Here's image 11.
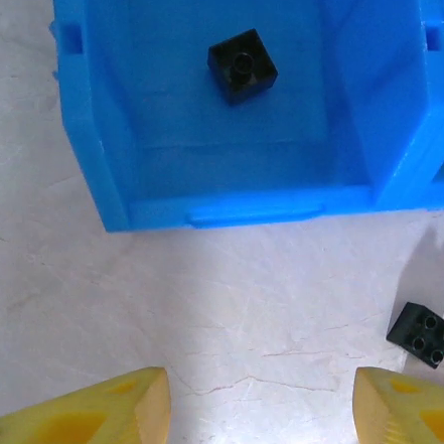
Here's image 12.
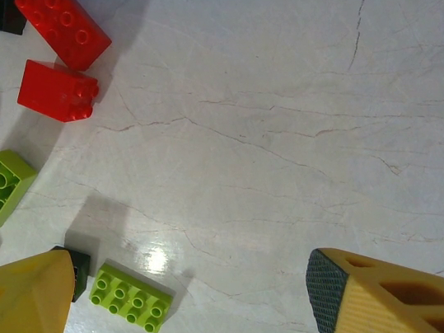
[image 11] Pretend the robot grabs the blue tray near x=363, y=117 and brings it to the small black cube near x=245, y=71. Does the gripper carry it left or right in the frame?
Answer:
left
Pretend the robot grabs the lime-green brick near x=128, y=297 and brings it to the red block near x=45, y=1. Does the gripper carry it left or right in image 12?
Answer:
left
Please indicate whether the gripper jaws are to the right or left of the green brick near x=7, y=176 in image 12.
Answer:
right
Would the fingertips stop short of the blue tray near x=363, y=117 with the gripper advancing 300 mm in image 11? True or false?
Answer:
false
